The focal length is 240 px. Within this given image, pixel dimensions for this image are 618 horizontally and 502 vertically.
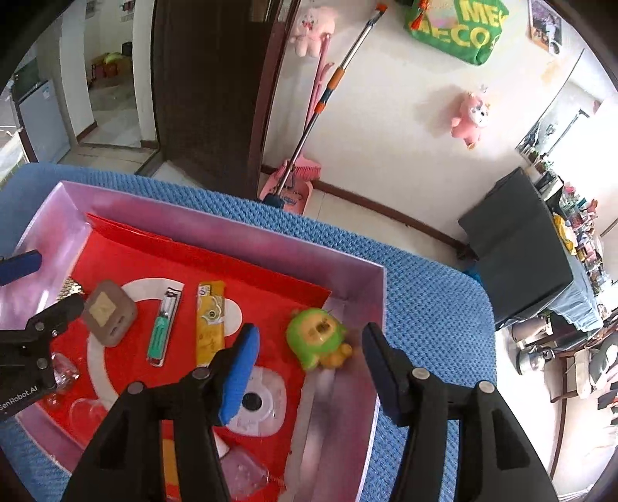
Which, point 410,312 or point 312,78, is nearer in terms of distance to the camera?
point 410,312

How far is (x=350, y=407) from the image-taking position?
135 millimetres

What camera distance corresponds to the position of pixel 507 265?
0.816 meters

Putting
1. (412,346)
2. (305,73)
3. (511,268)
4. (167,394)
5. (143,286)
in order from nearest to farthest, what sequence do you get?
(167,394) → (143,286) → (412,346) → (305,73) → (511,268)

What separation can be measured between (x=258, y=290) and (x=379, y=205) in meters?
1.248

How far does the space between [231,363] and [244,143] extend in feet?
2.687

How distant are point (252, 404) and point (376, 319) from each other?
0.099 metres

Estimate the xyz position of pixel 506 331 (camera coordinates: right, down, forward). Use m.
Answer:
(1.389, 0.447, 1.203)

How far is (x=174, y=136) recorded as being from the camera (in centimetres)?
93.5

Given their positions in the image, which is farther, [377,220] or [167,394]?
[377,220]

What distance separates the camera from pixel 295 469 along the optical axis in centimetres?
13.5

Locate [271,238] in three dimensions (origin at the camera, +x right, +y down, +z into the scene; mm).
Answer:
(-25, -20, 153)

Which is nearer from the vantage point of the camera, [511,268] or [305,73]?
[305,73]

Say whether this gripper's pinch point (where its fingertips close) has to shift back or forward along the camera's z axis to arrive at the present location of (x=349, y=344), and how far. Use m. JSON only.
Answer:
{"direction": "forward", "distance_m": 0.040}

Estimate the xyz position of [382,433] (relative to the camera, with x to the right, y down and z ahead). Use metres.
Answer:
(0.064, 0.148, 0.166)

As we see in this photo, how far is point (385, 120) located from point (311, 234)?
3.018 ft

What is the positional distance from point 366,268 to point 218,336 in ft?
0.390

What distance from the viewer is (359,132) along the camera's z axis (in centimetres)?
93.6

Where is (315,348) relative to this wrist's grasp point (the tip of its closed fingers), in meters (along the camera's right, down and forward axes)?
(0.003, 0.018, 0.027)

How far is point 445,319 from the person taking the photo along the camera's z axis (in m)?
0.240

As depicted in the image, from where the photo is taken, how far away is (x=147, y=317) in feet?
0.532

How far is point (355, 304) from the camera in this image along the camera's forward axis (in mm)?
179

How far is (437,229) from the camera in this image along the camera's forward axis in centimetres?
133.9

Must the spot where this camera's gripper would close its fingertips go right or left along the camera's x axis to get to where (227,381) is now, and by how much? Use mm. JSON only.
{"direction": "left", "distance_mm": 30}

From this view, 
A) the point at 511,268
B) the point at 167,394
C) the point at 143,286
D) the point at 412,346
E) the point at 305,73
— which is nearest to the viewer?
the point at 167,394

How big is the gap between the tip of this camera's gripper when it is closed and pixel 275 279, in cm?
6.6

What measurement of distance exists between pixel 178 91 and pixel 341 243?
3.408 ft
